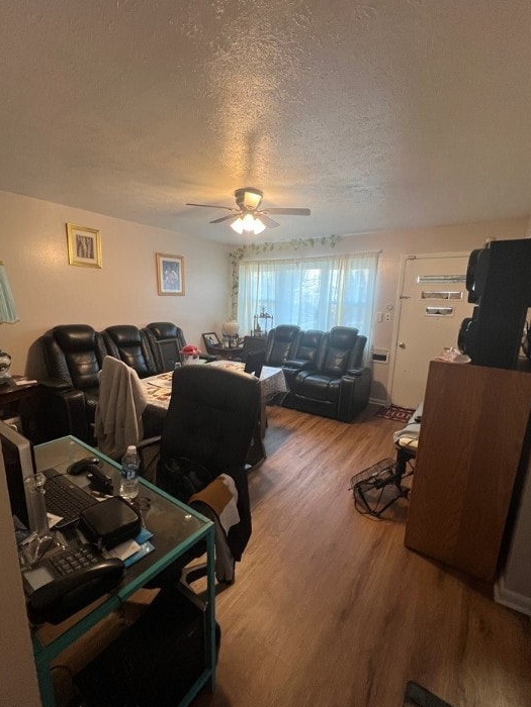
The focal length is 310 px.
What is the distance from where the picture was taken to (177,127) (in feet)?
5.82

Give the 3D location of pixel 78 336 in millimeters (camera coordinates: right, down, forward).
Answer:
(-2094, -178, 3429)

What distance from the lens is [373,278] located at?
14.0 feet

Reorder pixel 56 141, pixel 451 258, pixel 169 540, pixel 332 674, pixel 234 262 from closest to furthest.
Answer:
pixel 169 540
pixel 332 674
pixel 56 141
pixel 451 258
pixel 234 262

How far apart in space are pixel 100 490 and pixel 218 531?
514 mm

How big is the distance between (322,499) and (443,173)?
2.57 meters

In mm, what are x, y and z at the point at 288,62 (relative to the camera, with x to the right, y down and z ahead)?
(93, -1161, 1263)

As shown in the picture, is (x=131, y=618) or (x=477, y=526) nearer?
(x=131, y=618)

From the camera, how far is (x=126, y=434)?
2145mm

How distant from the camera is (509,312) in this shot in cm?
155

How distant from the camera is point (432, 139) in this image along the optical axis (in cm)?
181

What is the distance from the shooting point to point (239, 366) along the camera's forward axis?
3.25m

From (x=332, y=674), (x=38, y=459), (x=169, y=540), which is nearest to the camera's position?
(x=169, y=540)

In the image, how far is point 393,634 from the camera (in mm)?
1370

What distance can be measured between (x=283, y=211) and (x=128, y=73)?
1459 millimetres

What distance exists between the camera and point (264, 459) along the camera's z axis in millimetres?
2881

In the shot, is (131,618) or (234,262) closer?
(131,618)

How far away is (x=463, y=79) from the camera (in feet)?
4.33

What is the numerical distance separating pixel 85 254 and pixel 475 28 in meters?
3.80

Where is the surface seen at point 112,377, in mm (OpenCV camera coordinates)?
(-1096, 176, 2191)

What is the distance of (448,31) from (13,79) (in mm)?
1775

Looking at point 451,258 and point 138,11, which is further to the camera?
point 451,258

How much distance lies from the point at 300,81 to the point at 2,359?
9.04ft
